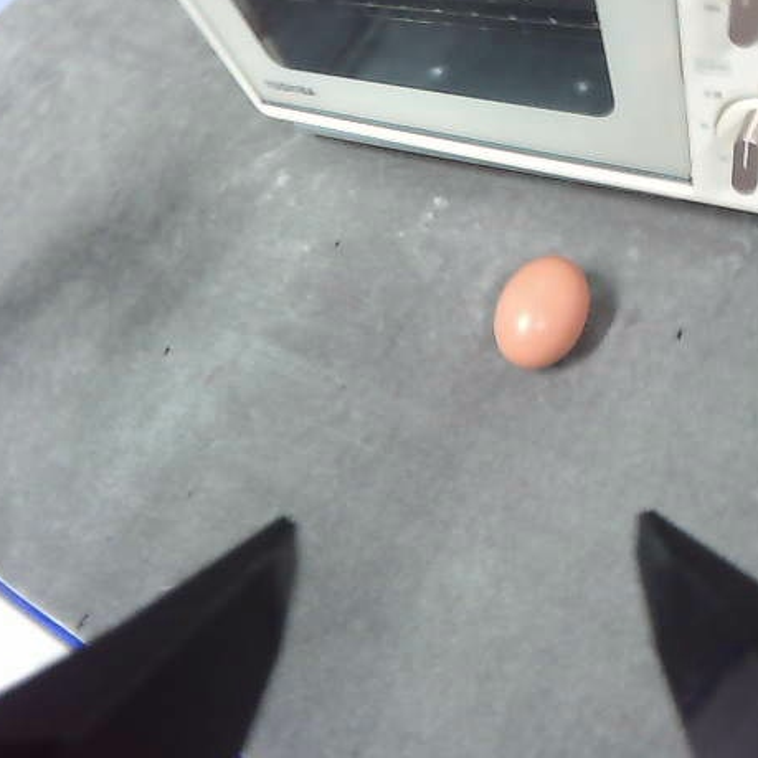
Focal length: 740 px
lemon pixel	no lemon in this image
